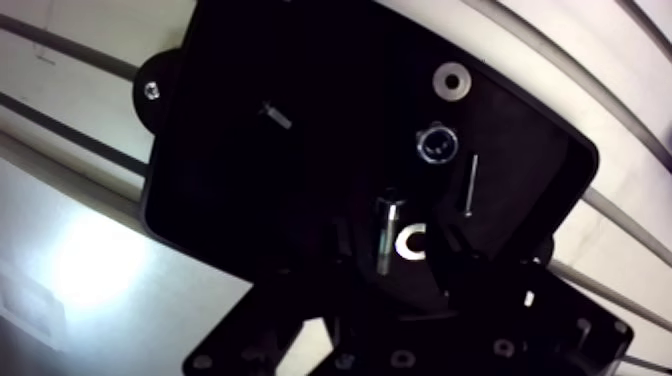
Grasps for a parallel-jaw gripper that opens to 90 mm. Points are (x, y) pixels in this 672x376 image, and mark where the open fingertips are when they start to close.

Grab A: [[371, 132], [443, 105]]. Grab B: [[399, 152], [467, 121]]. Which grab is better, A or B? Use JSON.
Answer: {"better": "B", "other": "slips"}

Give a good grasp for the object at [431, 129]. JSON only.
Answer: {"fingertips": [[397, 161], [471, 112]]}

